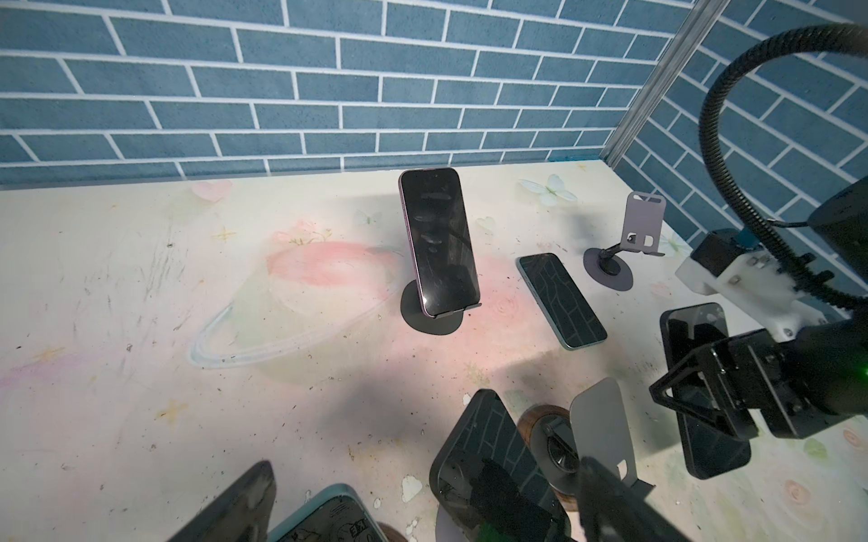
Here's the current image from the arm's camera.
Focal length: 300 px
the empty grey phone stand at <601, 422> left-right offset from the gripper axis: Right by 6 in.
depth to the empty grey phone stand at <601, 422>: 10 in.
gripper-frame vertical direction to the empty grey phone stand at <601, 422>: Down.
